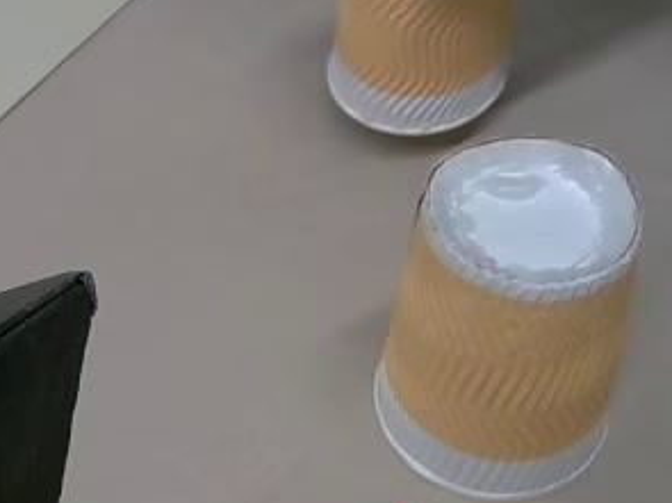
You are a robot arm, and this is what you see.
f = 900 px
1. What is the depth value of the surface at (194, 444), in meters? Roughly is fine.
0.26 meters
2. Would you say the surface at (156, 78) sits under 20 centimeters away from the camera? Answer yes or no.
No
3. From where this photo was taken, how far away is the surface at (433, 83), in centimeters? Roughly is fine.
32 centimeters
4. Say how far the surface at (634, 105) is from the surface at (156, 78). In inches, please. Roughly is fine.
8 inches
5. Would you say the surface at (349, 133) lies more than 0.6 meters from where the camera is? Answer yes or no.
No
